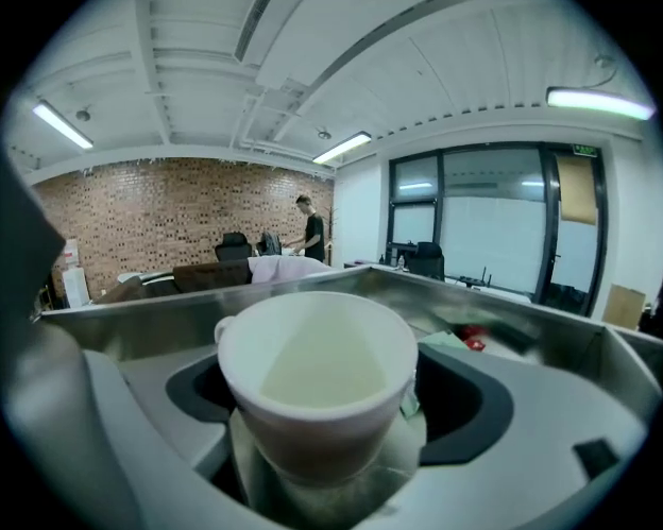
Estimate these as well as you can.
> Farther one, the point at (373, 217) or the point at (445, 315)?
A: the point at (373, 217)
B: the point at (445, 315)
A
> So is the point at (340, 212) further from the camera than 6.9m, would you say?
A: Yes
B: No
B
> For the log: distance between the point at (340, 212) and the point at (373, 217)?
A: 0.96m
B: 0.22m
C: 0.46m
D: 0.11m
A
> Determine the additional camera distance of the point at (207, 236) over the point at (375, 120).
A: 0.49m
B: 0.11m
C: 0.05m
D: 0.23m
A
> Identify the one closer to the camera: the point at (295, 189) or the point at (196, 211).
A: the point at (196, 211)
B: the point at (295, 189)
A
